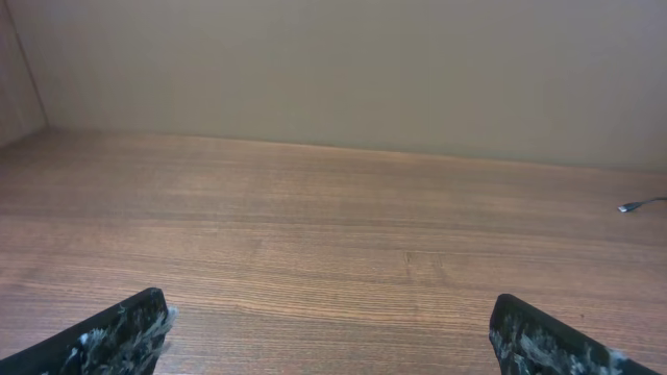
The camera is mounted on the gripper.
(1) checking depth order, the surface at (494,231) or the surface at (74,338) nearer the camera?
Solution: It looks like the surface at (74,338) is nearer.
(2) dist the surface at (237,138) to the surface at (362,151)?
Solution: The distance is about 23.5 centimeters.
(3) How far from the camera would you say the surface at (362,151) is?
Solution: It's about 61.7 centimeters away.
